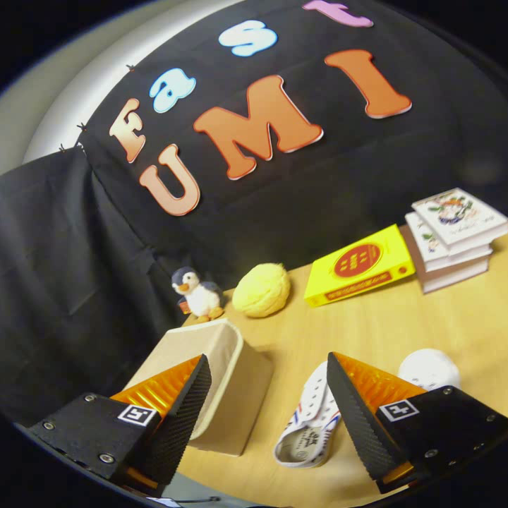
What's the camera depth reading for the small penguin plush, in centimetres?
~74.2 cm

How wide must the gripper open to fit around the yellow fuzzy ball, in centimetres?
~15.2 cm

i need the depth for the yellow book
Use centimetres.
~51.1 cm

